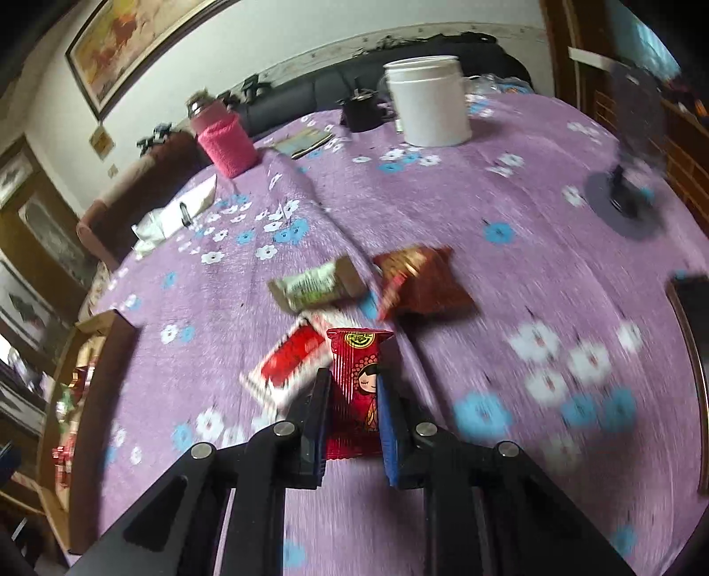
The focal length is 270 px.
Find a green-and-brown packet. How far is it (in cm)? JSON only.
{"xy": [314, 283], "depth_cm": 15.3}
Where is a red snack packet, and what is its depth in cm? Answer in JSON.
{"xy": [357, 350], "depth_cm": 12.5}
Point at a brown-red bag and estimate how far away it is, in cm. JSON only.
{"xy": [421, 279], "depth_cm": 12.7}
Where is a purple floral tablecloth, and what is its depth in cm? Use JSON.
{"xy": [509, 310], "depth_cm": 13.1}
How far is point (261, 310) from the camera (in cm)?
19.0
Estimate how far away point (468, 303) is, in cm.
14.2
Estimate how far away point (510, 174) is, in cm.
19.3
